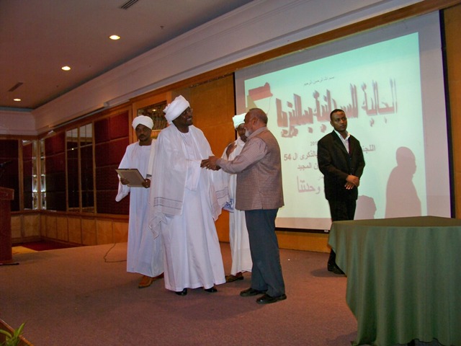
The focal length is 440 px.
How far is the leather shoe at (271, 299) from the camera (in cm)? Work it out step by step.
Edge pixels: (256, 299), (286, 299)
Physical span across the view ≈ 25.8 cm
Apparent span = 286 - 256 = 30 px
Depth = focal length * physical span / apparent span = 440 * 25.8 / 30 = 378.4 cm
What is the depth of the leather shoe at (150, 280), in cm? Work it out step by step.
Edge pixels: (139, 282), (163, 277)
Physical span across the view ≈ 25.9 cm
Apparent span = sqrt((163 - 139)^2 + (282 - 277)^2) = 25 px
Depth = focal length * physical span / apparent span = 440 * 25.9 / 25 = 455.8 cm
